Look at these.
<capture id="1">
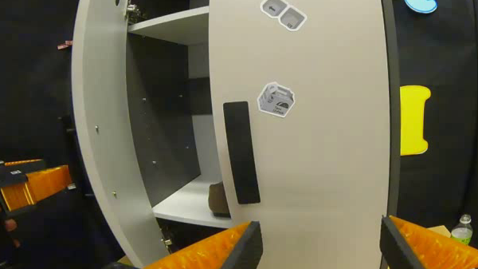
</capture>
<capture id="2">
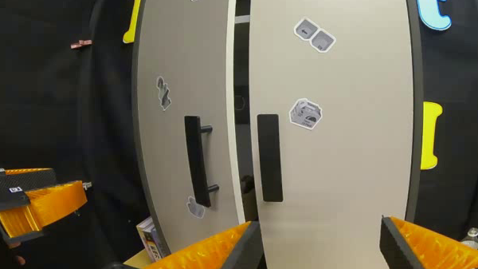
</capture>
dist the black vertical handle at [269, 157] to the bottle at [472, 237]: 635 millimeters
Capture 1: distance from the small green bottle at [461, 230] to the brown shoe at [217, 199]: 650 millimeters
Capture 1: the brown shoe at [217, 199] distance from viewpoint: 512 millimeters
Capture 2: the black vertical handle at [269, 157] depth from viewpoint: 383 millimeters
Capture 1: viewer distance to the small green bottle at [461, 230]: 458 millimeters
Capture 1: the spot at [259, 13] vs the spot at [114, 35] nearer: the spot at [259, 13]
